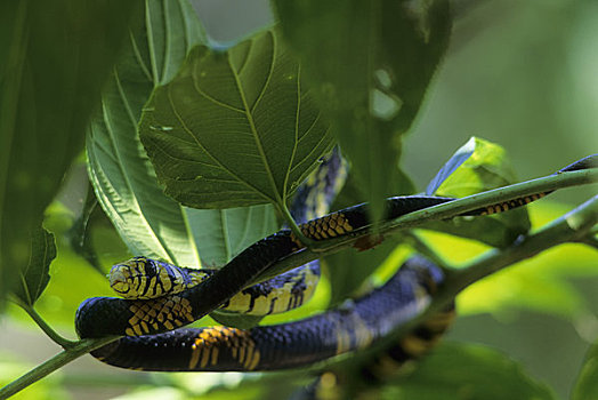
From the lens, the large green leaf at (x=234, y=127) is about 53.8 centimeters away.
Side to side, the width of the large green leaf at (x=234, y=127) is about 9.8 centimeters.
